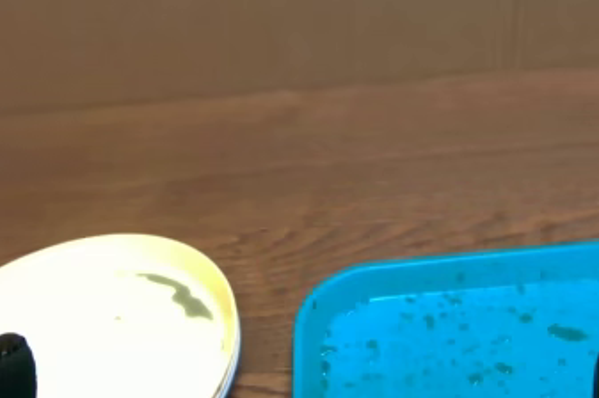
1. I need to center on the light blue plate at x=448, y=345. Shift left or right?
Looks like right.
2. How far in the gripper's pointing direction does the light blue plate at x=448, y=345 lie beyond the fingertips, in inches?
The light blue plate at x=448, y=345: 6.2 in.
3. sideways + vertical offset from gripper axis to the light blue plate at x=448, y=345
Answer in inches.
The gripper should go 2.7 in to the right and 5.7 in down.
